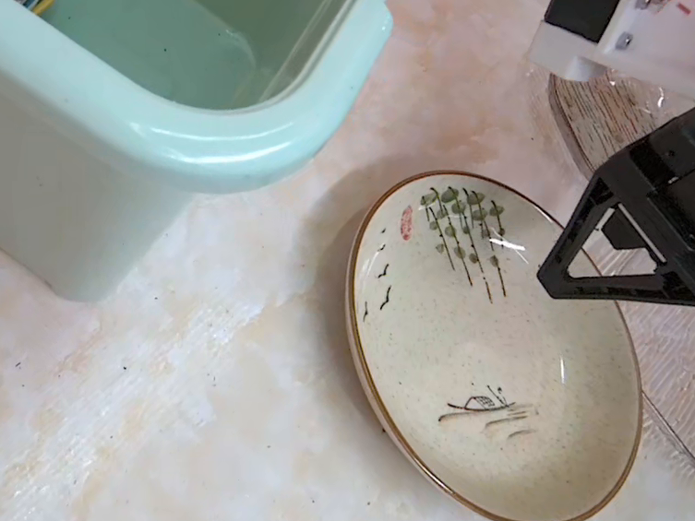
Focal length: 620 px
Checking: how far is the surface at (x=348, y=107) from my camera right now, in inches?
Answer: 6.0 in
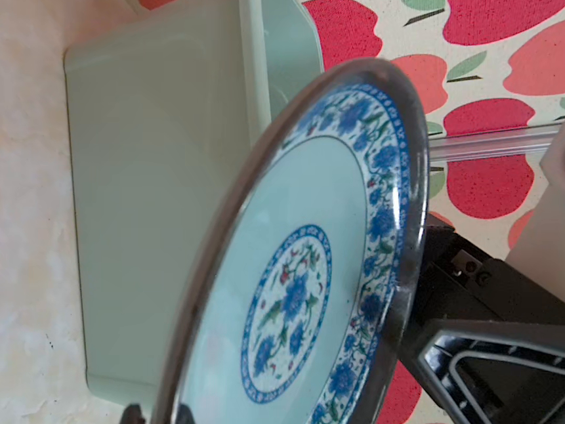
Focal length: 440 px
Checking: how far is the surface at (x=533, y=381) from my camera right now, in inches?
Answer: 8.0 in
